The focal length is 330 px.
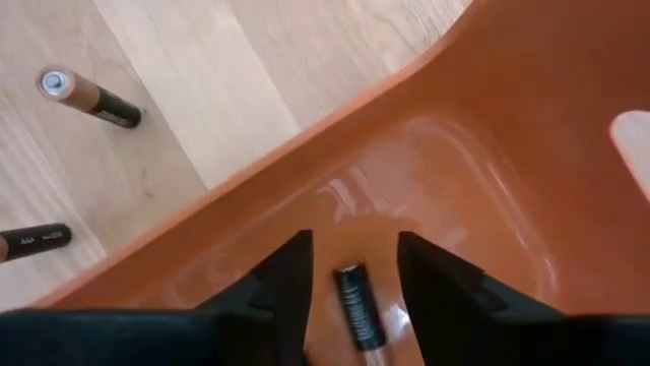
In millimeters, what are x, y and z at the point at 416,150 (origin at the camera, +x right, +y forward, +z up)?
(37, 136, 14)

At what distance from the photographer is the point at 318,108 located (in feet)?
0.44

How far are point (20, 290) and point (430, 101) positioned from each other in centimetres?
17.3

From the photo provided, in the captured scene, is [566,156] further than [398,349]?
No

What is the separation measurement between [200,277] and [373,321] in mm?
69

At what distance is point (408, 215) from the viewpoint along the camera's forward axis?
0.443 ft

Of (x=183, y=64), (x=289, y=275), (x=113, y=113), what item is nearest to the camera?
(x=289, y=275)

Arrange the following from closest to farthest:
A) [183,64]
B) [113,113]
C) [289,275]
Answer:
[289,275], [113,113], [183,64]

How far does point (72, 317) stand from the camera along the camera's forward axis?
0.04 meters

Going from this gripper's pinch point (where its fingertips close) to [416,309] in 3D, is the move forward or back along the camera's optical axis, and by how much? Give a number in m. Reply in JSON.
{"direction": "back", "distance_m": 0.020}

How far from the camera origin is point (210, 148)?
0.13 meters

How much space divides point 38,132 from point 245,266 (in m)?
0.10

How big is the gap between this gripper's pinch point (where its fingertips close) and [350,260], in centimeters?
2.7

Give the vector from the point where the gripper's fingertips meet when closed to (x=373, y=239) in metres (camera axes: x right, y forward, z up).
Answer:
(0.008, 0.025, -0.004)

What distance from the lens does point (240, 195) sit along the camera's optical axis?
0.352ft

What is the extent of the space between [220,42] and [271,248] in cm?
8.5

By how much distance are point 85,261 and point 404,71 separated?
13.4cm

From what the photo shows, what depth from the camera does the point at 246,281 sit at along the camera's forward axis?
7.0 cm

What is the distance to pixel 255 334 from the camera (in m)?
0.05

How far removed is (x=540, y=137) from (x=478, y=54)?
0.131 ft

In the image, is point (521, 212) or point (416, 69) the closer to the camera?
point (416, 69)

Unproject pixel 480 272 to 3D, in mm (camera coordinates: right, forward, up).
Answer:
(35, 75, -20)

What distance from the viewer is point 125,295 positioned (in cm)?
11.9

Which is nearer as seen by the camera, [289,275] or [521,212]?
[289,275]

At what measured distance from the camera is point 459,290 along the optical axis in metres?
0.07

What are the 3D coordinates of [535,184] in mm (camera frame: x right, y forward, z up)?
(83, 130, 0)

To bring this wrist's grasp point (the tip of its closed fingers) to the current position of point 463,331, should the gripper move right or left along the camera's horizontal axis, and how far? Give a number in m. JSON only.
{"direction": "right", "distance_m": 0.017}
